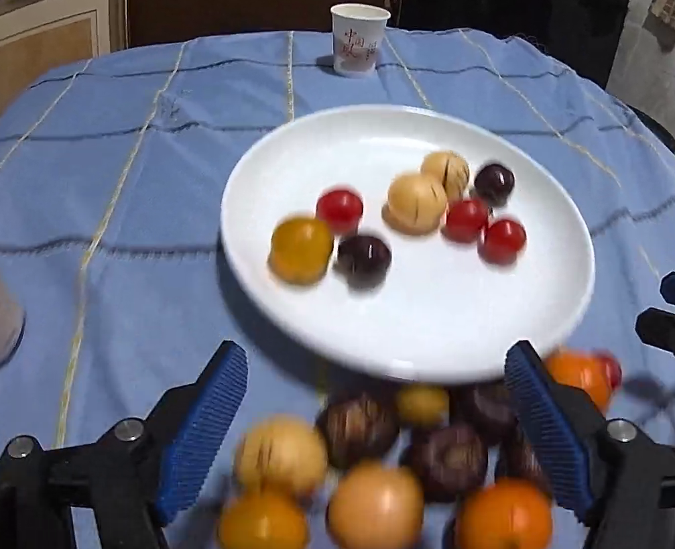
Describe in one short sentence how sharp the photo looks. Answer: The photo is somewhat blurry, especially around the fruit near the bottom.
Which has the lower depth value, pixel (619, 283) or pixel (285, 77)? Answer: pixel (619, 283)
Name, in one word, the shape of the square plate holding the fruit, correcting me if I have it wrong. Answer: Round
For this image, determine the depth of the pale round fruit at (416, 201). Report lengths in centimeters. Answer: approx. 26.7 centimeters
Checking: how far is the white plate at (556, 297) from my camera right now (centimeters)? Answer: approx. 24.2 centimeters
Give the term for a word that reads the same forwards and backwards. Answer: A palindrome
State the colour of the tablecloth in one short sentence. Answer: The tablecloth is blue with yellowish and dark lines.
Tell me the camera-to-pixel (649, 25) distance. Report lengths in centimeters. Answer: approx. 108.4 centimeters
